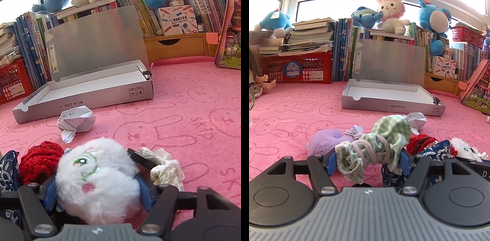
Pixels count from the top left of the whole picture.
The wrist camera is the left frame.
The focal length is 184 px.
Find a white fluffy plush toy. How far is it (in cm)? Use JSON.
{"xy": [97, 180], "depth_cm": 11.5}
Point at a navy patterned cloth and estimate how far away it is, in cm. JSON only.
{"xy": [3, 170], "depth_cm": 13.2}
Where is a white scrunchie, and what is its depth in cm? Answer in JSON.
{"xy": [166, 167], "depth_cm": 12.7}
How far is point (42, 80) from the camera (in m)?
0.630
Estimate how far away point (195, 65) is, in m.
0.459
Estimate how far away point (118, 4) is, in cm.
49.6
